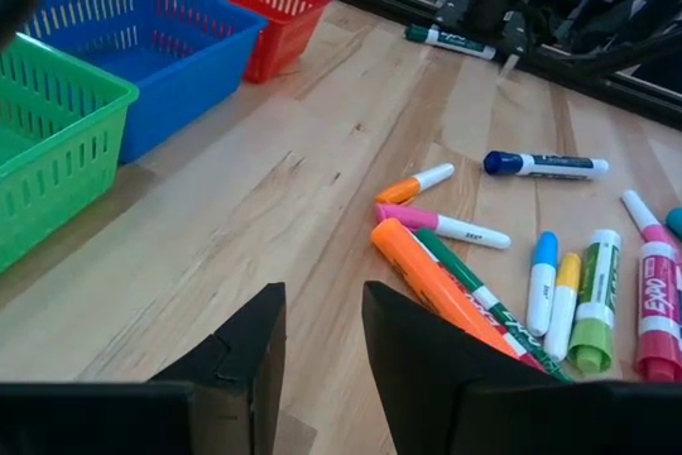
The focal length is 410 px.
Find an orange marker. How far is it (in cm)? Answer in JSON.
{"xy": [430, 282], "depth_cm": 20.2}
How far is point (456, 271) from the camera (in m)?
0.218
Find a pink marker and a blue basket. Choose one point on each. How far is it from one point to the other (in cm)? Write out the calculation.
Pink marker: pixel (416, 219), depth ≈ 24.1 cm
Blue basket: pixel (174, 44), depth ≈ 32.0 cm
Offset across the image ≈ 21.6 cm
Depth offset = 32.0 − 24.1 = 7.9 cm
Straight-line distance = √(offset across the image² + depth offset²) = √(21.6² + 7.9²) = 23.0 cm
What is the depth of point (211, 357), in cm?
6.6
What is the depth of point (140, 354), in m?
0.158
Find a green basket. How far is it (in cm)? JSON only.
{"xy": [37, 109], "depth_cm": 20.3}
